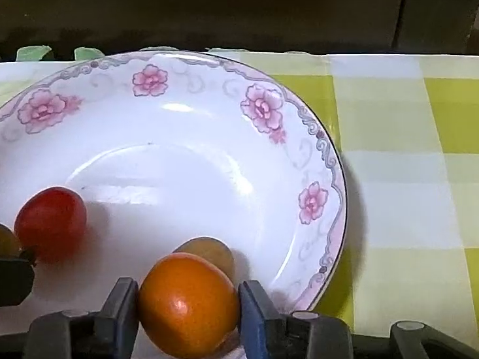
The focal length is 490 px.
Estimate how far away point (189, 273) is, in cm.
13.5
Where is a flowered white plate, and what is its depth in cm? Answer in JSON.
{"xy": [174, 147], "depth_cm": 24.7}
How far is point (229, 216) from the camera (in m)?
0.219
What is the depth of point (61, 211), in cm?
20.2
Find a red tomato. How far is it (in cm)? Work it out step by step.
Position in the image: (50, 221)
Edge pixels: (27, 201), (78, 245)
Apparent size = √((78 - 27)² + (245 - 201)²) = 67 px
Physical size ≈ 2.9 cm
Depth = focal length × physical size / apparent size = 490 × 2.9 / 67 = 21.2 cm
